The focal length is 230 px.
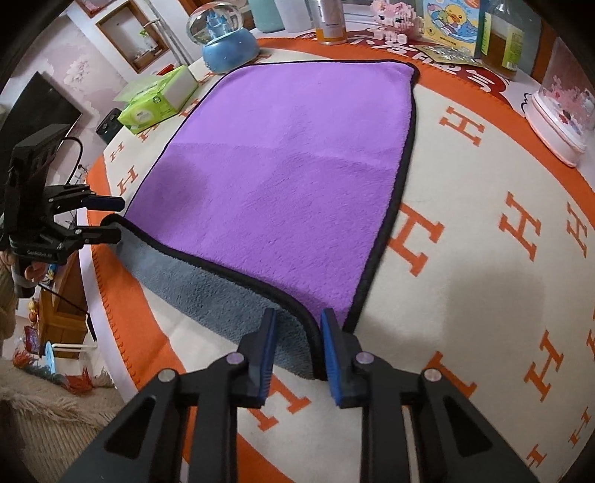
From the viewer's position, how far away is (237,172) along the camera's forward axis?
19.3cm

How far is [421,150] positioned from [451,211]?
62 millimetres

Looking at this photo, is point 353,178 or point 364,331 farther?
point 353,178

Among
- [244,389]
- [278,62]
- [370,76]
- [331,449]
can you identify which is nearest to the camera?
[244,389]

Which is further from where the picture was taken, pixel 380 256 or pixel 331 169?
pixel 331 169

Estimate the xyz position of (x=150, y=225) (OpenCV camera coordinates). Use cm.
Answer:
(-15.9, -3.2, 20.6)

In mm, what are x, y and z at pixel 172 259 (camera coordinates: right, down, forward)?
(-105, 3, 169)

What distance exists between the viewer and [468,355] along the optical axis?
0.356ft

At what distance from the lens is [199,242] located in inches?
7.10

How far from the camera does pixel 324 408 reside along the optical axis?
0.403ft

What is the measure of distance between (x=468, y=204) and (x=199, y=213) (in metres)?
0.228

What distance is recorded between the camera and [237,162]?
0.198 metres

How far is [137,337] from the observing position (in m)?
0.175

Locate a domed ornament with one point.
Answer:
[565, 112]

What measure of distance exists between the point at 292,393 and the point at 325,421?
1.18 inches

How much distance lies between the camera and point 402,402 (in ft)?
0.208

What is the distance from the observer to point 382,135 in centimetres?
16.6

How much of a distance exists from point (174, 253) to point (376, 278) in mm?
159
